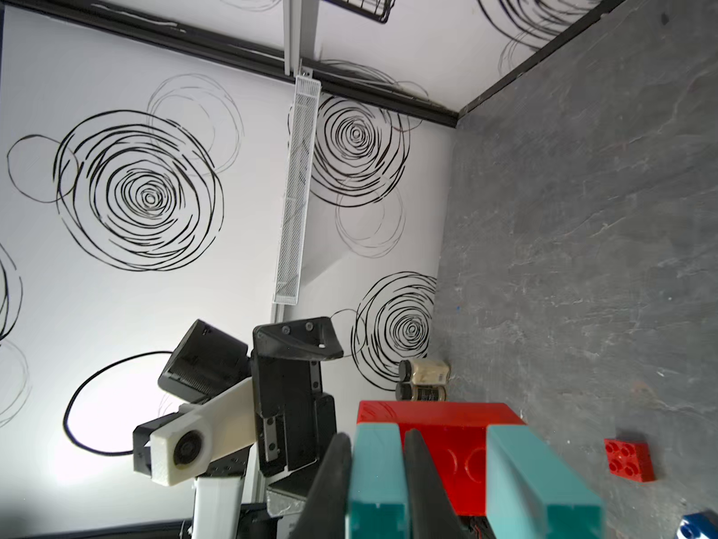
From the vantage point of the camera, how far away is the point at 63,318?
0.664 m

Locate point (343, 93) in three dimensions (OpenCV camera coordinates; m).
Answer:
(-0.036, -0.399, 0.733)

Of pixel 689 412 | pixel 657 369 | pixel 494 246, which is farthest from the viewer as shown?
pixel 494 246

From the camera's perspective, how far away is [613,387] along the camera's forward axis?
328mm

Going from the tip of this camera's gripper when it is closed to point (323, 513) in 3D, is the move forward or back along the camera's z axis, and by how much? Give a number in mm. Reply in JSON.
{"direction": "back", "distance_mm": 35}

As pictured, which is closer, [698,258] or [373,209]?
[698,258]

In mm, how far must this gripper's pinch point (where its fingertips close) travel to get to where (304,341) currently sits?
169

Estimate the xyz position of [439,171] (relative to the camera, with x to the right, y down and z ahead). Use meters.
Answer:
(0.223, -0.249, 0.808)

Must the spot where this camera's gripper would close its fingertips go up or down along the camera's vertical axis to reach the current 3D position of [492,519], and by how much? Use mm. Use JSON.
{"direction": "down", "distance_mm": 19}

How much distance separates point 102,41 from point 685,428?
1071 mm

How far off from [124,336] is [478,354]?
750mm

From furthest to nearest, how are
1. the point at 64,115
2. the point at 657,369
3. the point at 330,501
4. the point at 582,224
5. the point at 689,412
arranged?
the point at 64,115 > the point at 582,224 > the point at 657,369 > the point at 689,412 > the point at 330,501

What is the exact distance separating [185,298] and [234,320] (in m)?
0.112

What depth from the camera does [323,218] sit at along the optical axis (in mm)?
764

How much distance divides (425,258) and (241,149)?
0.521 metres

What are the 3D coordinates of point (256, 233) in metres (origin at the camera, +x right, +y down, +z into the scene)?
(-0.238, -0.080, 0.726)

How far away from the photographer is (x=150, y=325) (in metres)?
0.696

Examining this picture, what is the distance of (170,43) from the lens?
651 mm

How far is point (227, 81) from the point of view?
2.269 ft

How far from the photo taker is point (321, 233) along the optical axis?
0.766 m

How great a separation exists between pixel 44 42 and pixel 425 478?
0.954 metres

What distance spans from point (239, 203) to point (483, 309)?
0.577 metres

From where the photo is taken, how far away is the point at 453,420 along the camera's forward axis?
0.332 ft

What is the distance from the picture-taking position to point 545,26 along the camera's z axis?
0.473 m

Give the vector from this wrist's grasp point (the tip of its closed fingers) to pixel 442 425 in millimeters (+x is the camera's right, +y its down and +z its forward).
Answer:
(21, -2, 3)

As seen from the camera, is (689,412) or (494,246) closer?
(689,412)

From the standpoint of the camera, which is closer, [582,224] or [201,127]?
[582,224]
